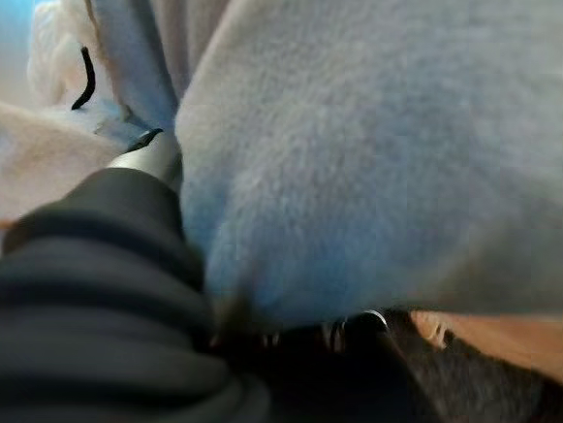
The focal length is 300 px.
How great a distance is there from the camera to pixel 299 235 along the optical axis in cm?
6.1

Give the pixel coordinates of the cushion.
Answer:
(380, 146)

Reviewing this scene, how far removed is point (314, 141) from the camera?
0.056 metres

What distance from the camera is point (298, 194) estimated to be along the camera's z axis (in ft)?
0.191

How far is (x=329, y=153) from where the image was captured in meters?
0.055
